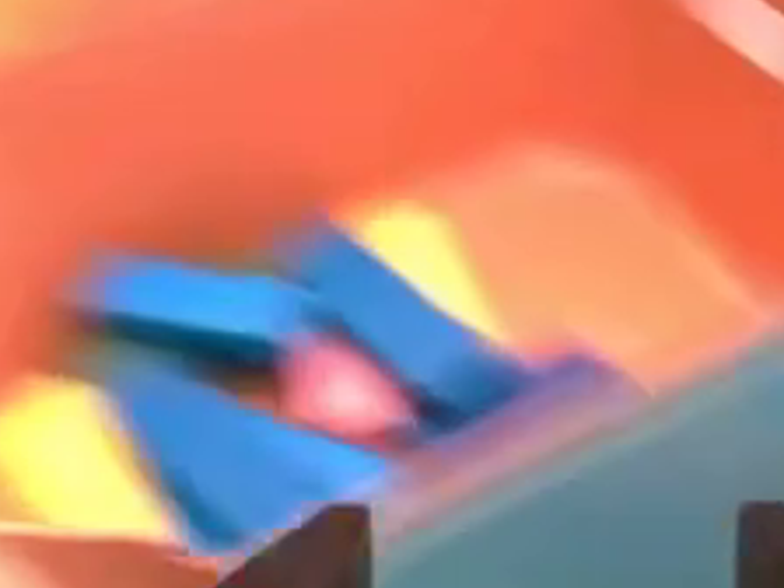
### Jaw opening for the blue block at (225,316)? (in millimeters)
Approximately 27 millimeters.

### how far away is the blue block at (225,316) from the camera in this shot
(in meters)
About 0.357 meters.

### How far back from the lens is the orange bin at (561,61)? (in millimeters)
I'd say 416 millimeters.

